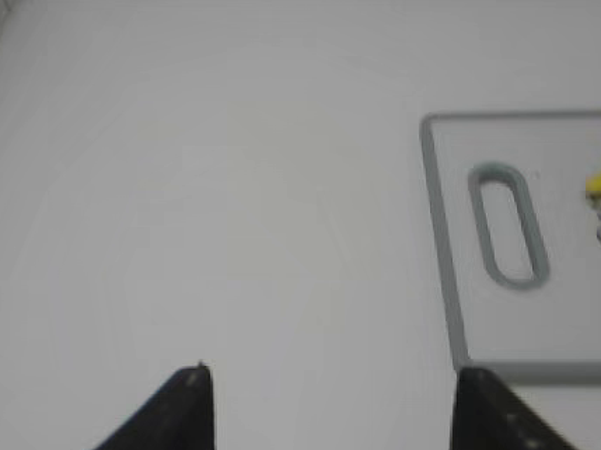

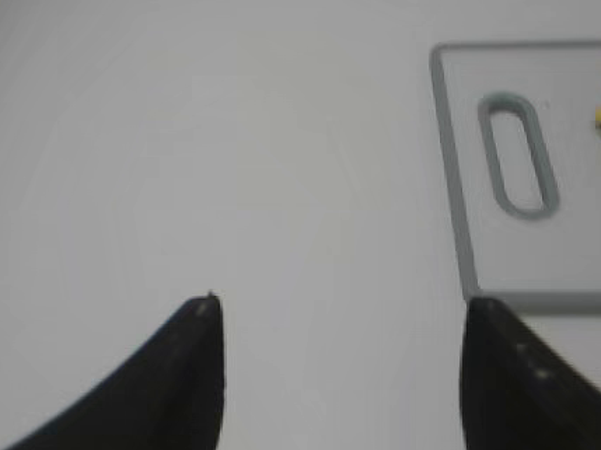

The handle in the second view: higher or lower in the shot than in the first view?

higher

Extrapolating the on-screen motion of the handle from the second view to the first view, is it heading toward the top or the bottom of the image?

the bottom

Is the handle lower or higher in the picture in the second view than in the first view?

higher

